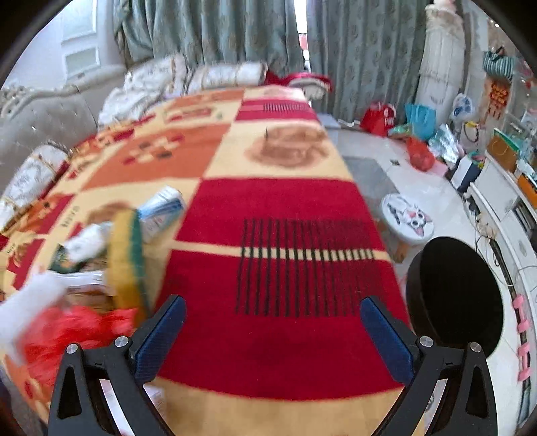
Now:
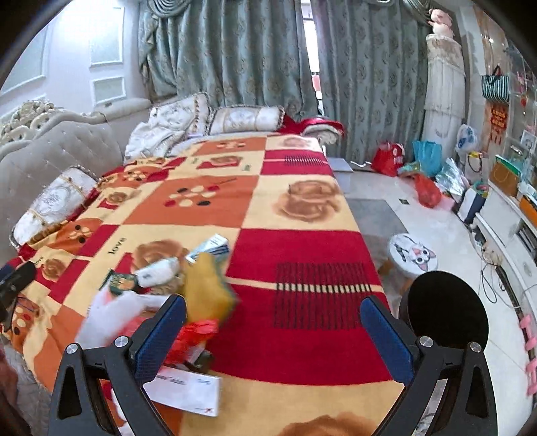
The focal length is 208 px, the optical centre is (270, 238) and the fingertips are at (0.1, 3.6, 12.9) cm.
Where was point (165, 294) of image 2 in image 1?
[102, 269]
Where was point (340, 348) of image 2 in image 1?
[333, 345]
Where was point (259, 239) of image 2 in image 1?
[224, 191]
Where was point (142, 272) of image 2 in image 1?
[72, 244]
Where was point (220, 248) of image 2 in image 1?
[170, 204]
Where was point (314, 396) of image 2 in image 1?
[296, 413]
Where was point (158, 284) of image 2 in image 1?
[89, 258]
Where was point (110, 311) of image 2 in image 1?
[19, 301]
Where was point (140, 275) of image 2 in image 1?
[71, 248]
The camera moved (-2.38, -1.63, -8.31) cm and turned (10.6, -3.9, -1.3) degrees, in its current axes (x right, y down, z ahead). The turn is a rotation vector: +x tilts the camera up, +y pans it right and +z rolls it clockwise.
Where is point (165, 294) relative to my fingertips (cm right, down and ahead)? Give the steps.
In image 1: (102, 269)
Lens distortion: too large to triangulate
Depth ~ 25.0 cm
Right of the camera ~ -14.2 cm
Down from the camera ~ 7.6 cm
From the fingertips = (right, down, depth) - fingertips = (-14.2, 7.6, 25.0) - (0.1, 3.6, 12.9) = (-14.3, 4.0, 12.1) cm
Between the fingers? no
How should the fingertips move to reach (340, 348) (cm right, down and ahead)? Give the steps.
In image 1: (333, 345)
Lens distortion: too large to triangulate
Depth ~ 20.7 cm
Right of the camera ~ 8.2 cm
Down from the camera ~ 12.8 cm
From the fingertips = (right, down, depth) - fingertips = (8.2, 12.8, 20.7) - (0.1, 3.6, 12.9) = (8.1, 9.2, 7.8) cm
Between the fingers? no
